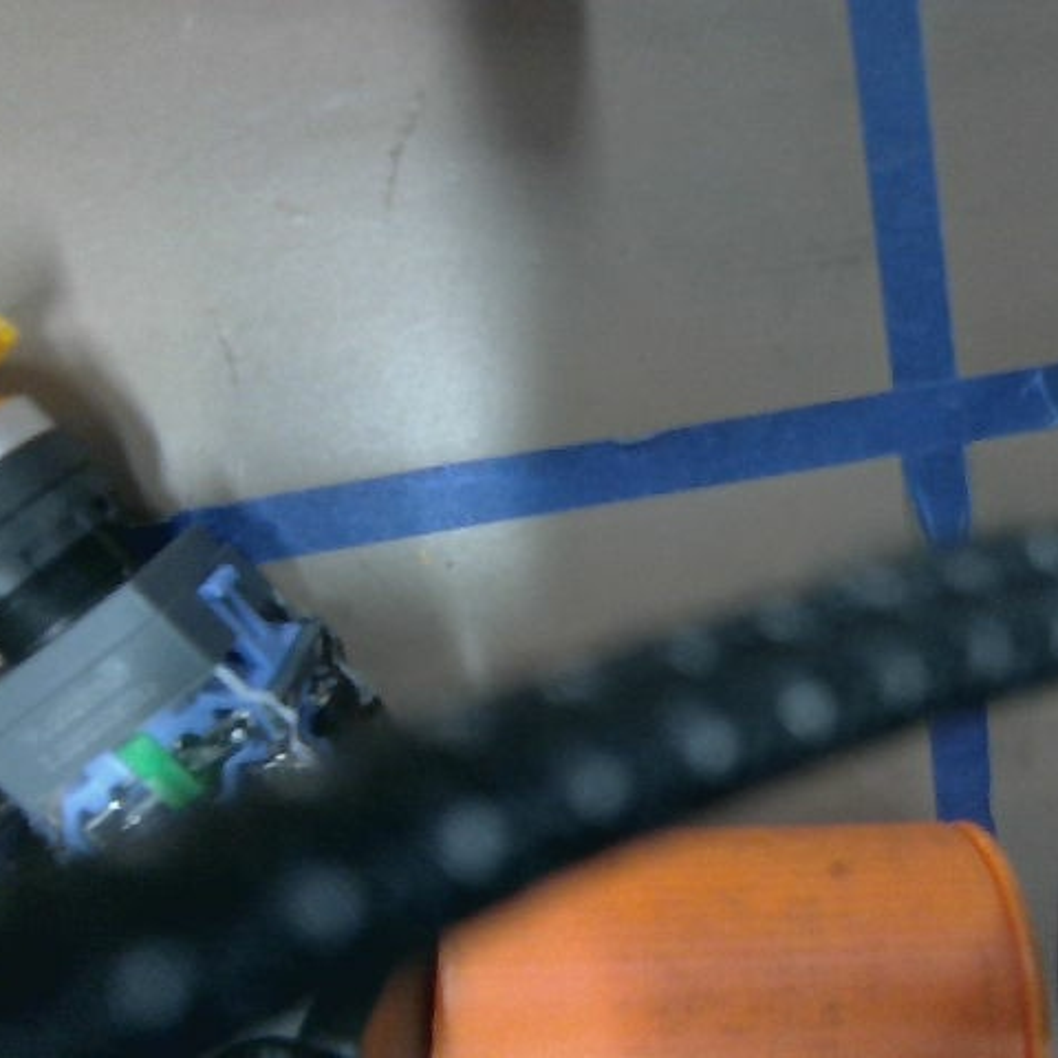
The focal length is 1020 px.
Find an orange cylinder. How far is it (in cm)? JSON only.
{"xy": [862, 942], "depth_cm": 13.6}
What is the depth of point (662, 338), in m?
0.151
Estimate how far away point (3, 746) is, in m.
0.128
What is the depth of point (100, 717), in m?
0.128
